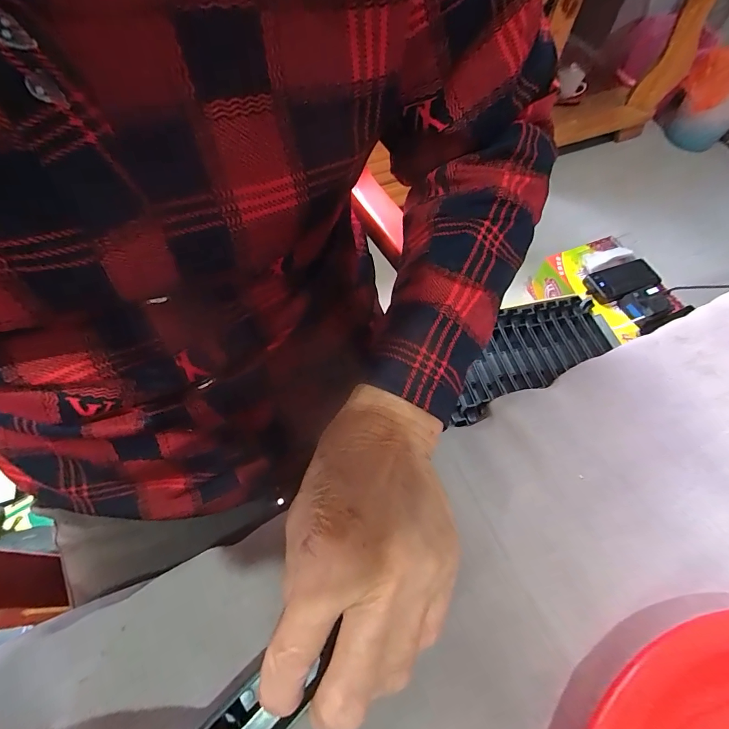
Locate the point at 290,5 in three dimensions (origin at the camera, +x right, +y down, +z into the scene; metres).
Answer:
(-0.026, -0.128, 0.134)

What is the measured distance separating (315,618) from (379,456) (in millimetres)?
66

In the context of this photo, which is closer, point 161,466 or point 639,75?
point 161,466

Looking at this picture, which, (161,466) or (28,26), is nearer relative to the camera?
(28,26)

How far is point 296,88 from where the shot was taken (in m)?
0.15

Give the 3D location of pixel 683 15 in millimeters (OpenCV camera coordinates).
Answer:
(872, -952, 1028)

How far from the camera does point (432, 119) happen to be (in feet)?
0.70

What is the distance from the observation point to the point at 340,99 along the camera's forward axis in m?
0.16

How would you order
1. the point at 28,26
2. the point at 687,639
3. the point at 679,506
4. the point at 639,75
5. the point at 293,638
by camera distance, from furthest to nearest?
the point at 639,75
the point at 679,506
the point at 687,639
the point at 293,638
the point at 28,26

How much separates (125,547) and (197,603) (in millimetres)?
157

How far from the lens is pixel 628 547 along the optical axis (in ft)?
0.70

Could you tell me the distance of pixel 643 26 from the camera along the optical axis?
121.7 cm

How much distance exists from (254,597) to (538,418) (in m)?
0.20

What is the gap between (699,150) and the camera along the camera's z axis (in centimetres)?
125.9

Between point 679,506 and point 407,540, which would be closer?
point 407,540

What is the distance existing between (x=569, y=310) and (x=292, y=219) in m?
0.67

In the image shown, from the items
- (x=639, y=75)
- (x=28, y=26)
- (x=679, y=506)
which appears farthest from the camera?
(x=639, y=75)

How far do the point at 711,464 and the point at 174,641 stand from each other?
0.32 meters

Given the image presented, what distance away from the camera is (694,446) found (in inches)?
9.45

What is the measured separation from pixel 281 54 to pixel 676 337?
32.9 centimetres

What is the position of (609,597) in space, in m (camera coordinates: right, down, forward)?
(0.130, 0.124, 0.200)

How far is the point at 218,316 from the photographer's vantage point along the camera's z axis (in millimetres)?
207

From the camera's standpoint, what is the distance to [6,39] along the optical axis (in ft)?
0.34
